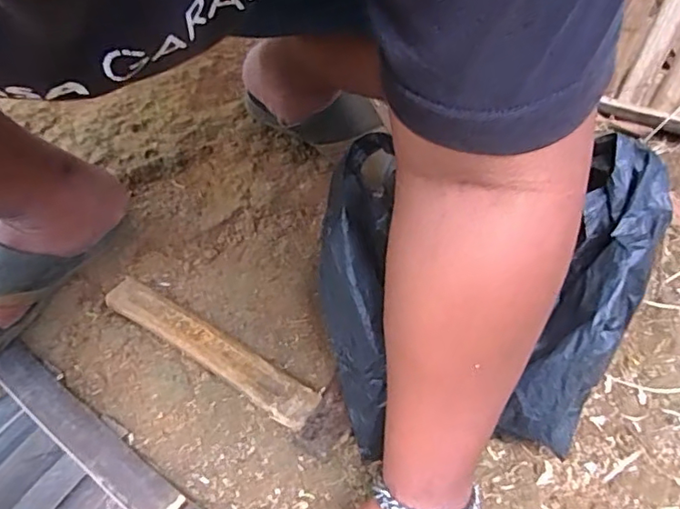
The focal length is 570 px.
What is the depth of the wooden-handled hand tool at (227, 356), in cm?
51.9
